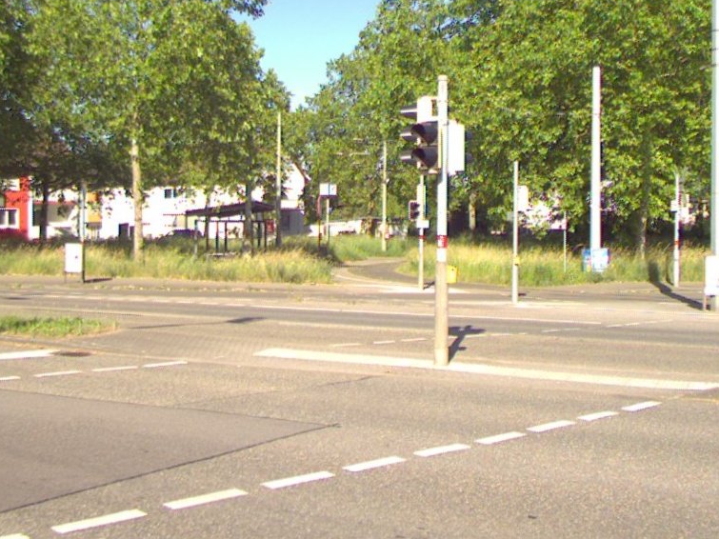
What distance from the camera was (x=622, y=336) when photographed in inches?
599

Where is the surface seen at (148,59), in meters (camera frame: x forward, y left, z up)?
(29.85, 6.86, 6.53)

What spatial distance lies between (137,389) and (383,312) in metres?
10.9

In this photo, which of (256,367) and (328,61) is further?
(328,61)

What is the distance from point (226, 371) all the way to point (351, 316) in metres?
8.13

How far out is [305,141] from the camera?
64.8 m

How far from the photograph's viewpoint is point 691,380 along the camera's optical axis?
1028cm

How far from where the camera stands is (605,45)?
1513 inches

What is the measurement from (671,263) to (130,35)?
21.9 metres

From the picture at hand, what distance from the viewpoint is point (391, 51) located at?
46.5 m

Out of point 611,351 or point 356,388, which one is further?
point 611,351

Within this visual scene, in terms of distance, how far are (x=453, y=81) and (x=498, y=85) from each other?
10193mm

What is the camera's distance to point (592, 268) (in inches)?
1324

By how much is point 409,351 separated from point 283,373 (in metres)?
2.36

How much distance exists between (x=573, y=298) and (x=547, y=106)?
18.0m

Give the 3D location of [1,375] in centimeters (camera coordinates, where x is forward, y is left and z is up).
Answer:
(980, 380, -108)

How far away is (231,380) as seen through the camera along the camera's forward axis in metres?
9.71

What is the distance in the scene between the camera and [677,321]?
1854 cm

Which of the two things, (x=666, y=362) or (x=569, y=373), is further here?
(x=666, y=362)

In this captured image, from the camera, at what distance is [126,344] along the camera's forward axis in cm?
1233

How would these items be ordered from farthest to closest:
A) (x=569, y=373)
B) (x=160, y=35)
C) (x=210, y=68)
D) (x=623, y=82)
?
(x=623, y=82) > (x=210, y=68) > (x=160, y=35) > (x=569, y=373)

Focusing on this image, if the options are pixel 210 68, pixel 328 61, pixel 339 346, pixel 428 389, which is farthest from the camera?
pixel 328 61

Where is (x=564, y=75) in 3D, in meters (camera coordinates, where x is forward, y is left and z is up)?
(43.24, -9.17, 8.45)
